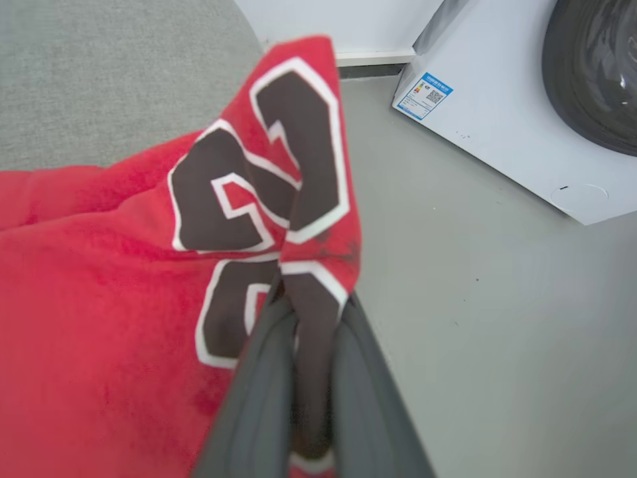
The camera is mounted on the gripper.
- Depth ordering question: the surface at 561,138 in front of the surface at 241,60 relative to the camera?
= no
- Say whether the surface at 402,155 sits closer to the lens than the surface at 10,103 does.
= no
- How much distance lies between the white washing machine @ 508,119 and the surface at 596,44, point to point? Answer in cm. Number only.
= 19.4
